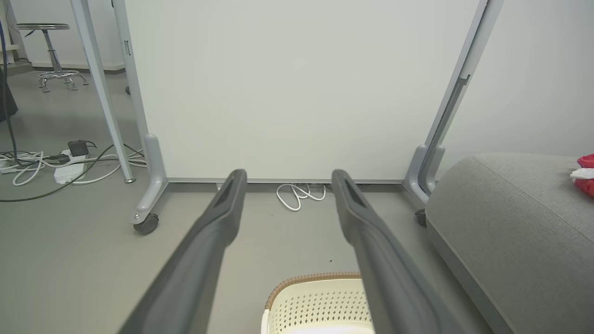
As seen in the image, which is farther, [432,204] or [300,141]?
[300,141]

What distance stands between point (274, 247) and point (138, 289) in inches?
13.73

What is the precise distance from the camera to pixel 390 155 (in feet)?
2.78

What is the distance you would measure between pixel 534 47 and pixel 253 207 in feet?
3.53

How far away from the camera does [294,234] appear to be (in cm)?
71.7

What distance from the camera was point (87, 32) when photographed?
0.65 meters

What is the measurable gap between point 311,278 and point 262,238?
0.974ft

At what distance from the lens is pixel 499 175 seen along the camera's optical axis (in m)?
0.49

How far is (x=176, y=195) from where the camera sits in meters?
0.82

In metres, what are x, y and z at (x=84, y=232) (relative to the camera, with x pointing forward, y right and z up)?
(0.643, -0.628, -0.217)

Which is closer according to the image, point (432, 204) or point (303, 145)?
point (432, 204)

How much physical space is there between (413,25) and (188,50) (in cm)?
62.8

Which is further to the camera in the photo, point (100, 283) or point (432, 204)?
point (432, 204)

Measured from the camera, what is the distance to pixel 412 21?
0.62 metres

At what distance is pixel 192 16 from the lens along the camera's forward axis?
562 mm

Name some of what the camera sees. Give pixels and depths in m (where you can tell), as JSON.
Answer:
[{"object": "power strip", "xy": [69, 170], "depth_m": 0.864}, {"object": "metal stool", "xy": [43, 26]}]

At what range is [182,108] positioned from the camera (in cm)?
67.4

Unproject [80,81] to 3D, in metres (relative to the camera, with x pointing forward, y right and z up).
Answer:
(1.935, -1.933, 0.702)
